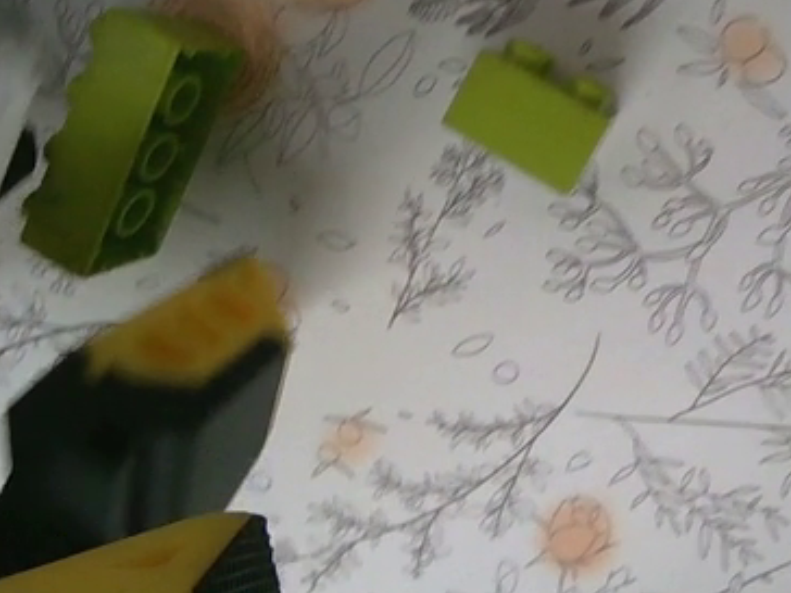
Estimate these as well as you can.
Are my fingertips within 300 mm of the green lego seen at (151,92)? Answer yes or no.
Yes
